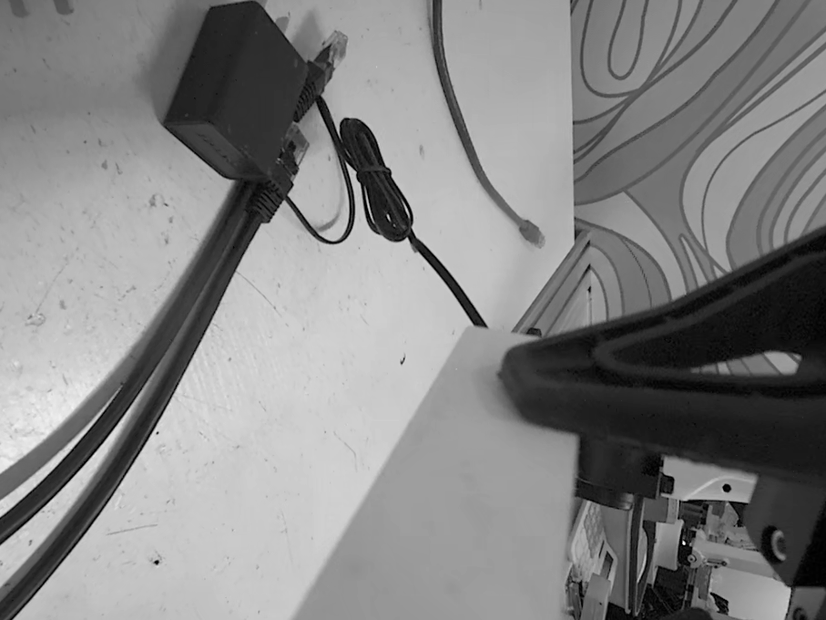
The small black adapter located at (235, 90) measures 4.3 cm across.
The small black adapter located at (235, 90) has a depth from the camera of 21.7 cm.
